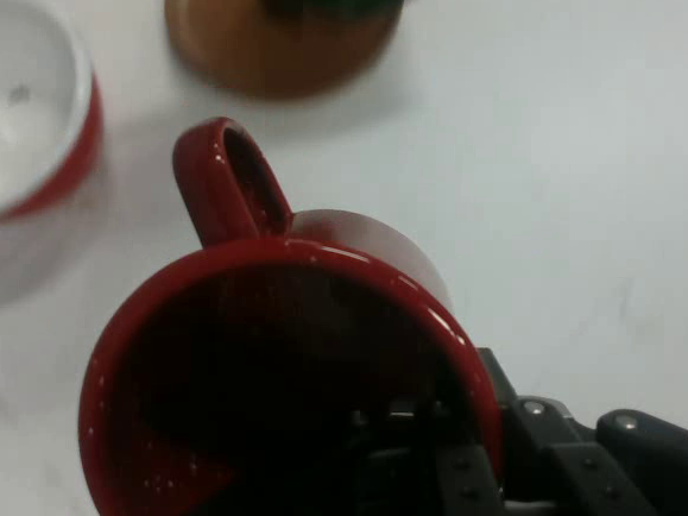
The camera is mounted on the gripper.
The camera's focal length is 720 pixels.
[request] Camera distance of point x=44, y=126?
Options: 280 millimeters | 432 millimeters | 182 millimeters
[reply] 432 millimeters
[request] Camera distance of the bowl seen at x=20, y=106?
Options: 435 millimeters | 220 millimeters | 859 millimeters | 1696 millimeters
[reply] 435 millimeters
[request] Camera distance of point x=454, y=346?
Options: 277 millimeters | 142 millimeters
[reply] 142 millimeters
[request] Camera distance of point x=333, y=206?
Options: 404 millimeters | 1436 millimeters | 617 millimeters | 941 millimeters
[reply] 404 millimeters
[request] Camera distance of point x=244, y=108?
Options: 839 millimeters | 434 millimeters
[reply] 434 millimeters
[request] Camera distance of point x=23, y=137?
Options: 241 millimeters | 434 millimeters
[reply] 434 millimeters
